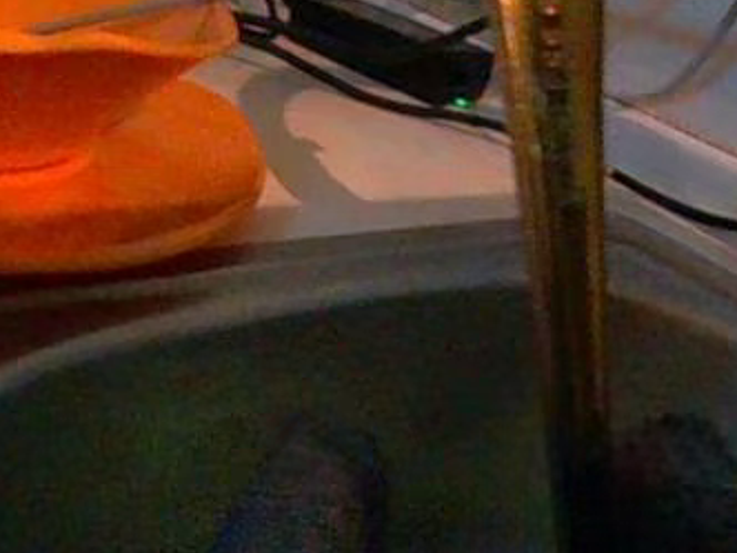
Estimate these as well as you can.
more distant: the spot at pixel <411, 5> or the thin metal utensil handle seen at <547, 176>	the spot at pixel <411, 5>
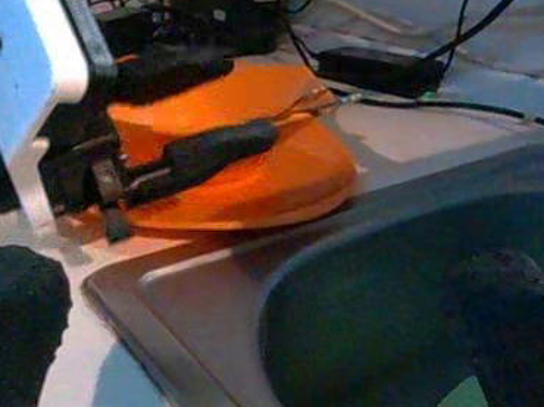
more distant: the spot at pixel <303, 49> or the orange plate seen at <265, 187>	the spot at pixel <303, 49>
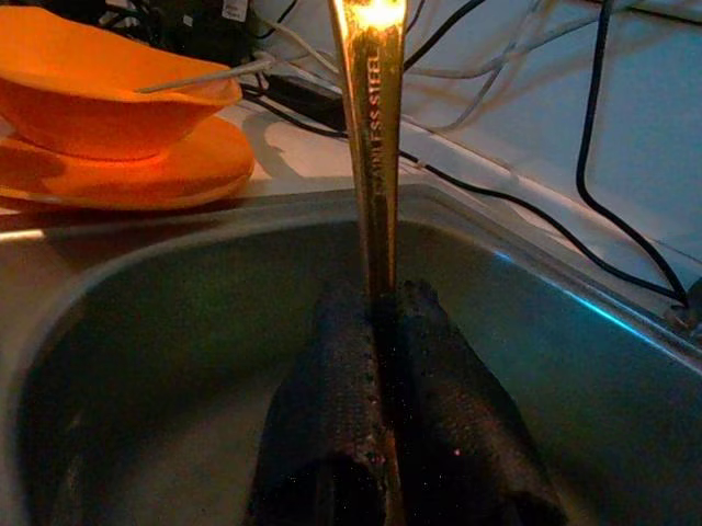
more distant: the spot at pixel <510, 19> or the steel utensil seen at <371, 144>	the spot at pixel <510, 19>
